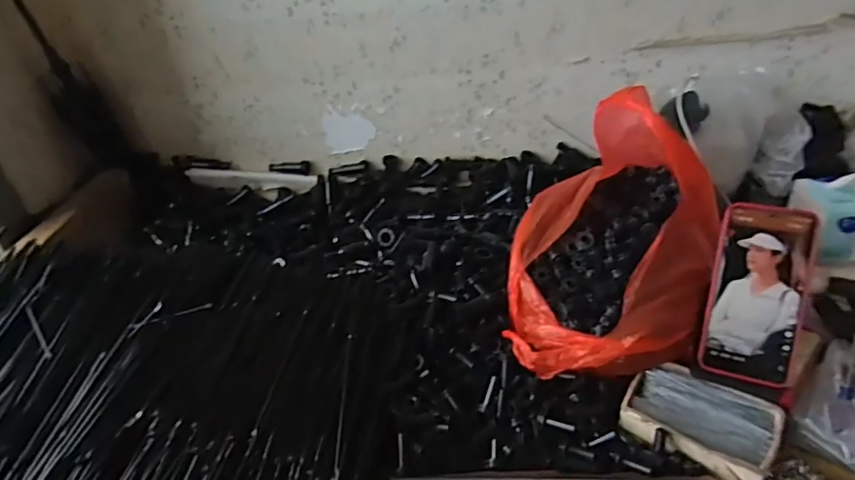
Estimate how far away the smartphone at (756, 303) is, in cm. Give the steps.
Edges: (788, 208), (754, 385)
Physical size parallel to the image plane ≈ 17.0 cm
Apparent size = √((788 - 754)² + (385 - 208)²) = 180 px
Focal length ≈ 550 px
Distance from the camera = focal length · physical size / apparent size = 550 · 17.0 / 180 = 51.9 cm
